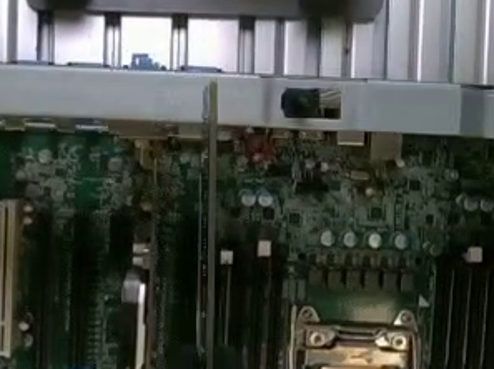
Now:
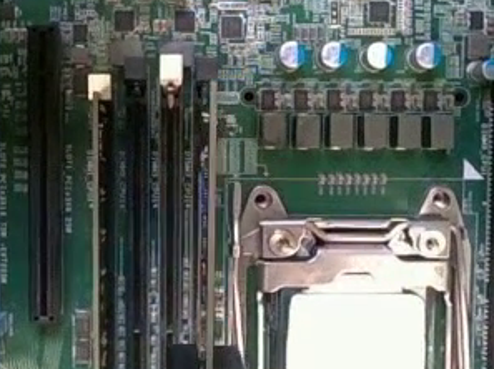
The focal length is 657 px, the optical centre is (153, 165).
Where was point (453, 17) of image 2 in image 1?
[417, 217]
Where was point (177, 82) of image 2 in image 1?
[267, 256]
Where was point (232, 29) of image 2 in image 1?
[294, 219]
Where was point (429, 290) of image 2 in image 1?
[397, 367]
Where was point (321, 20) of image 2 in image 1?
[344, 216]
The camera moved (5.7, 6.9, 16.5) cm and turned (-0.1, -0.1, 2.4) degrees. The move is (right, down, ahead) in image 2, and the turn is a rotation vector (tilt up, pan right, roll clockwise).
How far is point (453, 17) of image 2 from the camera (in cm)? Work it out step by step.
In image 1: (417, 217)
Lens distortion: small
Without the rotation = (417, 217) rotated by (0.1, 0.1, -2.4) degrees = (420, 205)
Disparity in y = 205 - 17 = 188 px
Pixels from centre = 205 - 165 = 40 px
Depth = (focal length * move down - pixels from centre * move ahead) / disparity = (657 * 6.9 - 40 * 16.5) / 188 = (4533.3 - 660) / 188 = 3873.3 / 188 = 20.6 cm
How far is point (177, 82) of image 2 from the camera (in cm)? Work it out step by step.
In image 1: (267, 256)
Lens distortion: small
Without the rotation = (267, 256) rotated by (0.1, 0.1, -2.4) degrees = (272, 250)
Disparity in y = 250 - 82 = 168 px
Pixels from centre = 250 - 165 = 85 px
Depth = (focal length * move down - pixels from centre * move ahead) / disparity = (657 * 6.9 - 85 * 16.5) / 168 = (4533.3 - 1402.5) / 168 = 3130.8 / 168 = 18.6 cm
